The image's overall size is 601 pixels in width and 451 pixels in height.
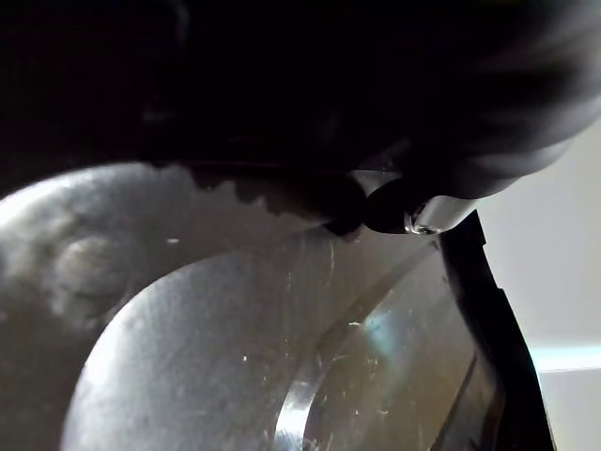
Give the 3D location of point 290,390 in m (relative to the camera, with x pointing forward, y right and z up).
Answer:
(0.087, -0.005, -0.048)

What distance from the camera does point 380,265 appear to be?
12.9 centimetres

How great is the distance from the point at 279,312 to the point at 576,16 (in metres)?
0.092

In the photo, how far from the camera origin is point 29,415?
0.197 feet

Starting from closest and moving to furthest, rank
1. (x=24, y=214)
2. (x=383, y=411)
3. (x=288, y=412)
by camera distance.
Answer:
(x=24, y=214) < (x=288, y=412) < (x=383, y=411)

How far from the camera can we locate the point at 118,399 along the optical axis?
65mm

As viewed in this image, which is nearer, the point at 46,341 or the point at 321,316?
the point at 46,341

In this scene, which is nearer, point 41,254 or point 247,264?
point 41,254

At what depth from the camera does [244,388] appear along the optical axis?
77 millimetres

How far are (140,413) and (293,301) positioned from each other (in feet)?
0.158

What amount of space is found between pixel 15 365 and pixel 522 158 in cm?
12.2

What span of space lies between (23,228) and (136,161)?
0.089 feet

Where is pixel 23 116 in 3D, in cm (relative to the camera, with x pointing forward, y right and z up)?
(6.1, -6.1, 2.5)

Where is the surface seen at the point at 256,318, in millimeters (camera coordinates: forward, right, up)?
(84, -15, -25)

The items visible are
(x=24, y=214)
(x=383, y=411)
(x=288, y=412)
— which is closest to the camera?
(x=24, y=214)

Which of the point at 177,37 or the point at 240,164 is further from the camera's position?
the point at 240,164

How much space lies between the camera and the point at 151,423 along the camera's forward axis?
2.57 inches

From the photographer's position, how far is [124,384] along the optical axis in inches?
2.62

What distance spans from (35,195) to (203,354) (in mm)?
52

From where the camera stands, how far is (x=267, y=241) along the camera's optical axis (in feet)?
0.305

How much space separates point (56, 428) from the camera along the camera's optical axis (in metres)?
0.060

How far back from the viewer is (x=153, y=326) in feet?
0.244
